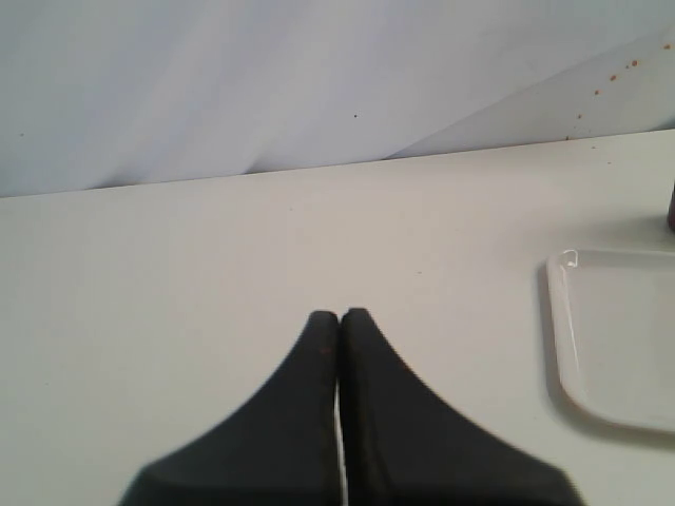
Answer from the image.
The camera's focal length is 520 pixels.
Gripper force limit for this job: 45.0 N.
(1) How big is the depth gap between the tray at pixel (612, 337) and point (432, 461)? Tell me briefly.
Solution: It's 31.8 cm farther away.
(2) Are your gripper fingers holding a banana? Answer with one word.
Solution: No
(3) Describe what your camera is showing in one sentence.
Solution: A mostly empty white table stands against a pale wall, with a white tray at the right, part of a dark object at the right edge, and dark gripper fingers at the bottom.
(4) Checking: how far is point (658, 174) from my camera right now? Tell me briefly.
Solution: About 59.7 cm from the camera.
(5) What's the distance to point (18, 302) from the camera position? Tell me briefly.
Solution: 51.1 cm.
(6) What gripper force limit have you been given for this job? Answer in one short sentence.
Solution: The gripper force limit is 45.0 N.
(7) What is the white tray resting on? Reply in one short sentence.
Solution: The white tray is on the white table.
